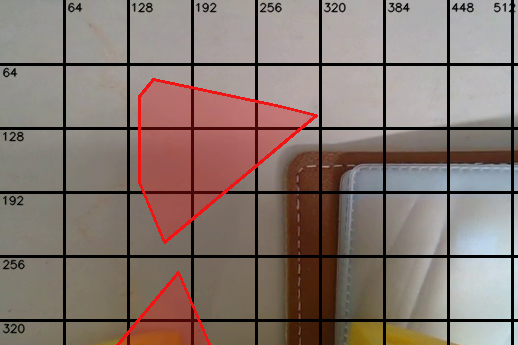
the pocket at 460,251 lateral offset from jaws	48 mm right.
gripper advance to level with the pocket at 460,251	12 mm.
